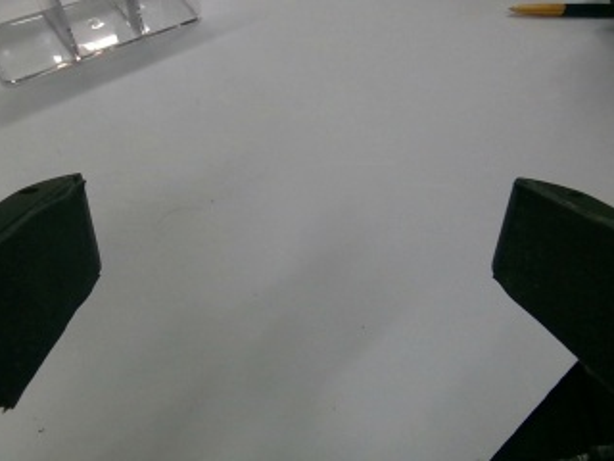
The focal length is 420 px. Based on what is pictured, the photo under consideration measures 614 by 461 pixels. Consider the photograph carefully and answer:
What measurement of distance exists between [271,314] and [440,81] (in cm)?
18.3

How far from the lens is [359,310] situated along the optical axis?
17.5 centimetres

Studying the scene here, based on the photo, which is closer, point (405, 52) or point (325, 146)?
point (325, 146)

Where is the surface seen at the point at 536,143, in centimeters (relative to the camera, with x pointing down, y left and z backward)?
(-4.9, -12.7, -24.2)

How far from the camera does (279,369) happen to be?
0.157m

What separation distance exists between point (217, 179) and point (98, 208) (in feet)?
0.186

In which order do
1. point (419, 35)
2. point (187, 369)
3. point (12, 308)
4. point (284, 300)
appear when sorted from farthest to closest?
point (419, 35)
point (284, 300)
point (187, 369)
point (12, 308)

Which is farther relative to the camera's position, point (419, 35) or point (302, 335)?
point (419, 35)

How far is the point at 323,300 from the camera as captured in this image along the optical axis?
0.574 feet

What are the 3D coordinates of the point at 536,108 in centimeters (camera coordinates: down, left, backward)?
(-7.3, -13.5, -25.8)

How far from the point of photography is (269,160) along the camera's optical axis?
0.211 metres

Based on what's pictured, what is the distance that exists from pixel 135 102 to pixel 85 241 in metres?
0.163

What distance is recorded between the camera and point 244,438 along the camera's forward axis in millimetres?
143

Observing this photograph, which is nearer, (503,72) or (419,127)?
(419,127)

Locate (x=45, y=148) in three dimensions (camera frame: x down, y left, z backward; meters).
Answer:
(-0.041, 0.131, -0.195)

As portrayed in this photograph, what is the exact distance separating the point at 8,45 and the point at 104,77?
5.6 centimetres

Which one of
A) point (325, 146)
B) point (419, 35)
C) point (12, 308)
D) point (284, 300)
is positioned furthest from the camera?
point (419, 35)

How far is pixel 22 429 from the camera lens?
0.435ft

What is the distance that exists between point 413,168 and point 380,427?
0.128 m

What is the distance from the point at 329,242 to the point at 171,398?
92 millimetres

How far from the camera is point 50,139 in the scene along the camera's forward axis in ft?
0.653

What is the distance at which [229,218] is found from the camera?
18.9 cm

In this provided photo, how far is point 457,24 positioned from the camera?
297 millimetres
